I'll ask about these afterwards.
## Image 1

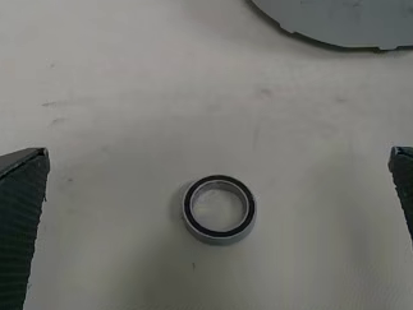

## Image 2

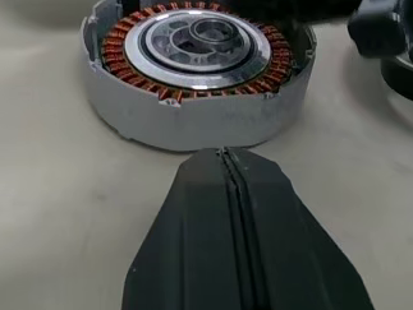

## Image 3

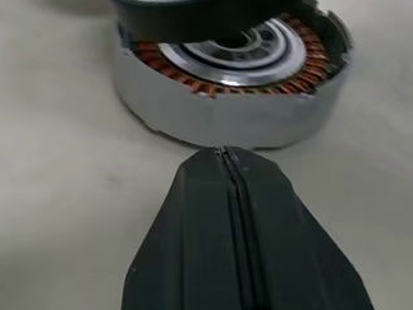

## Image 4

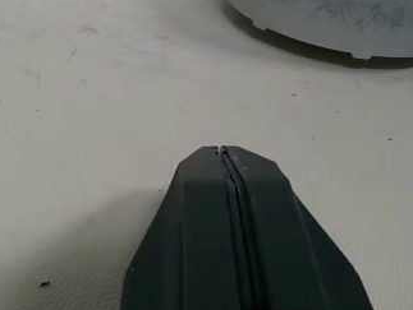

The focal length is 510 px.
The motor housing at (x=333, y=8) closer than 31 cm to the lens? Yes
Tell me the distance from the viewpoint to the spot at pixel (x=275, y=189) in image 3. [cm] Around 7.7 cm
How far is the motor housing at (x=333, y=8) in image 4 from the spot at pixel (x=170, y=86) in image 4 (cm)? Around 6.1 cm
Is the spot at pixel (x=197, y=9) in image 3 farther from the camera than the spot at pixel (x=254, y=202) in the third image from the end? Yes
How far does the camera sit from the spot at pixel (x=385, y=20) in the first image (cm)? Around 16.3 cm
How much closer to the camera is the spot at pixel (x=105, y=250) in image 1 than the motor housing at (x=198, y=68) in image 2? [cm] 5.8 cm
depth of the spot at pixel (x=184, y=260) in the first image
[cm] Around 13.1 cm
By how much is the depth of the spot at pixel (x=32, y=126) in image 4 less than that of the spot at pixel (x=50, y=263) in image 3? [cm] 2.1 cm
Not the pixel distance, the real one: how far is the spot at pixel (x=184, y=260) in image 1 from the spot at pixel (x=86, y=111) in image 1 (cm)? Around 5.8 cm
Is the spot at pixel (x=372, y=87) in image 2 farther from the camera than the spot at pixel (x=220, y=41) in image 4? Yes
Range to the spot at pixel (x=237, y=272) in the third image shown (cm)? Around 6.5 cm
